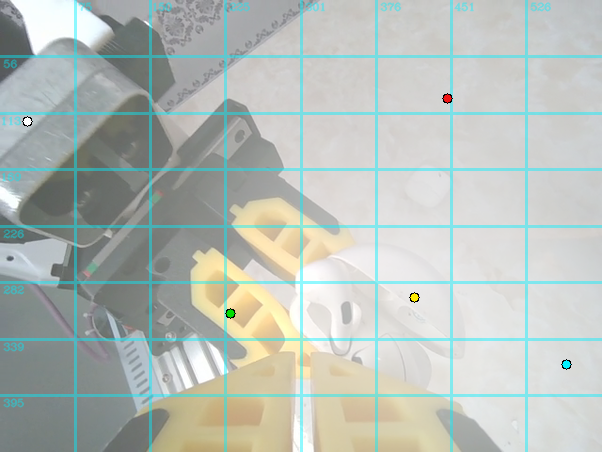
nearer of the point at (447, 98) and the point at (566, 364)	the point at (566, 364)
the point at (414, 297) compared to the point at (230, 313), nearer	the point at (414, 297)
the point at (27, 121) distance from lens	3.3 inches
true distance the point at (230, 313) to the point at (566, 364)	14.2 inches
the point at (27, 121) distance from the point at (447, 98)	19.1 inches
